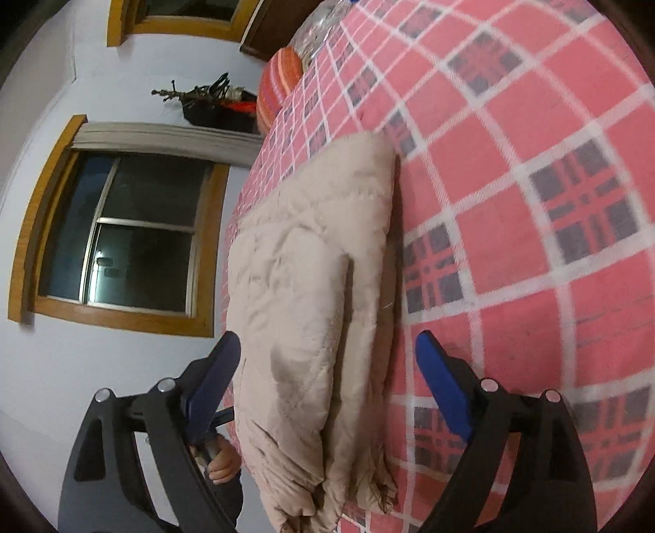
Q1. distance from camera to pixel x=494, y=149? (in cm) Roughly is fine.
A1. The camera is 11 cm from pixel x=494, y=149.

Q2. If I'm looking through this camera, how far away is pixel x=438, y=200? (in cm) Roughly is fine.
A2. About 14 cm.

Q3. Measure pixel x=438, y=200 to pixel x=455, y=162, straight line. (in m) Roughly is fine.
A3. Best guess: 0.03 m.

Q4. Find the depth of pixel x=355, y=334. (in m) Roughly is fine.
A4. 0.13 m.

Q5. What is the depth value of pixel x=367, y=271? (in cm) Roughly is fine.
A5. I'd say 14 cm.

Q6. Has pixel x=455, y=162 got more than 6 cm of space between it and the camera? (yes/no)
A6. Yes.

